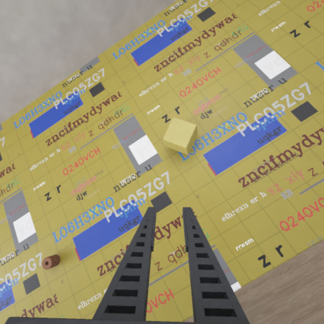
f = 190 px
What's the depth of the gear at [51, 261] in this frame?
32.3 cm
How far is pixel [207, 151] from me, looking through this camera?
33.1 cm
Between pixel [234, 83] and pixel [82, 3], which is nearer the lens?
Pixel [234, 83]
